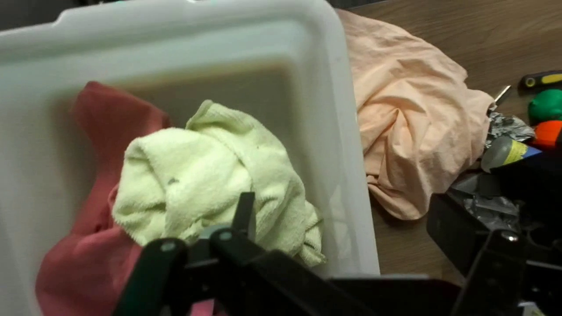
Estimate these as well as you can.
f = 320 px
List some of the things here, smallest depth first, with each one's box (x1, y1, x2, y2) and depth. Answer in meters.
- yellow towel: [112, 101, 325, 266], 0.226 m
- red cloth: [36, 82, 170, 316], 0.247 m
- white plastic bin: [0, 0, 379, 315], 0.298 m
- peach cloth: [338, 11, 494, 220], 0.526 m
- small cylindrical container: [481, 136, 541, 173], 0.556 m
- black yellow tool handle: [520, 70, 562, 89], 0.582 m
- crumpled silver foil: [485, 111, 535, 149], 0.599 m

